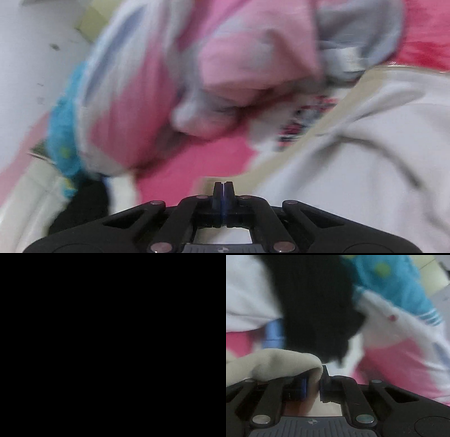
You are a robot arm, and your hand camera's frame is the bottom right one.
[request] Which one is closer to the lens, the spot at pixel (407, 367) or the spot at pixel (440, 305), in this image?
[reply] spot at pixel (407, 367)
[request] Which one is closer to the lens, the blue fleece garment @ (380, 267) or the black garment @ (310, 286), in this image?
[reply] black garment
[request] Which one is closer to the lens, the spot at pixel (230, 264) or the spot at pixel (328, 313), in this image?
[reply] spot at pixel (230, 264)
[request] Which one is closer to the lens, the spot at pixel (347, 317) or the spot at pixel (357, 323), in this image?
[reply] spot at pixel (347, 317)
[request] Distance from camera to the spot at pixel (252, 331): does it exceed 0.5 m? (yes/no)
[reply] no
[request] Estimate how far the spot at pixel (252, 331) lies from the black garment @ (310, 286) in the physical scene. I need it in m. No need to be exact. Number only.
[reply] 0.10
